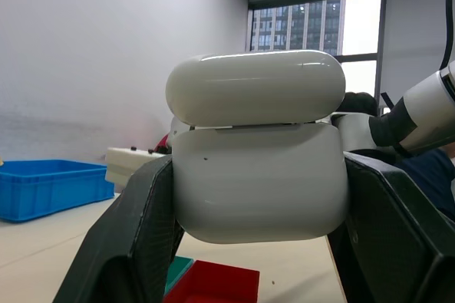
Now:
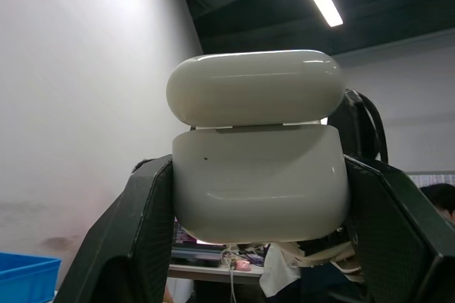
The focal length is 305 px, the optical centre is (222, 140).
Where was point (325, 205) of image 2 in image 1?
on the gripper
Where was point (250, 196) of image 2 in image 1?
moved
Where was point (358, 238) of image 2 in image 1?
on the gripper
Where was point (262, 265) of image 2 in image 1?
hidden
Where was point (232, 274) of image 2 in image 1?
hidden
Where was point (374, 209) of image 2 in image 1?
on the gripper
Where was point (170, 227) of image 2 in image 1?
on the gripper
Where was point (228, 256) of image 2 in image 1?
hidden
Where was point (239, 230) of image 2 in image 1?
on the gripper
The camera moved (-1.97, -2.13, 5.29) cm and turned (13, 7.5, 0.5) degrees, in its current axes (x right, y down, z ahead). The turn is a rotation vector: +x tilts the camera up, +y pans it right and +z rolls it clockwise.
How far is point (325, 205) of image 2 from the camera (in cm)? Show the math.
In image 1: it moves with the camera, so can't triangulate
Depth by eye ≈ 8.2 cm
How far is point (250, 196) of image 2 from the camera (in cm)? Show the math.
In image 1: it moved, so can't triangulate
Depth by eye ≈ 8.3 cm
